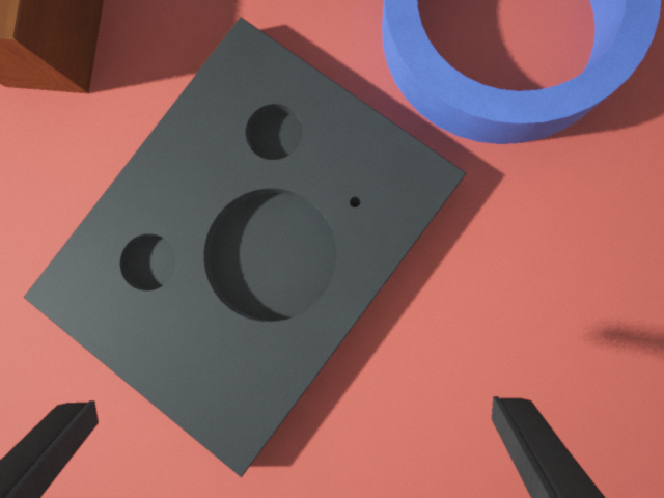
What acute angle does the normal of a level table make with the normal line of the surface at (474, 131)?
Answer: roughly 90°
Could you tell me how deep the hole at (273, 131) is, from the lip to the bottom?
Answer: roughly 0.9 centimeters
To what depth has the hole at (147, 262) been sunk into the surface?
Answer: roughly 0.7 centimeters
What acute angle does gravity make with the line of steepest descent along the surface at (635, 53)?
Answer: roughly 90°
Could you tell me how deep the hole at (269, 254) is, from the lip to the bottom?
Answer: roughly 0.9 centimeters
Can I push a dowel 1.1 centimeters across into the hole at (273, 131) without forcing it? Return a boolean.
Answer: true
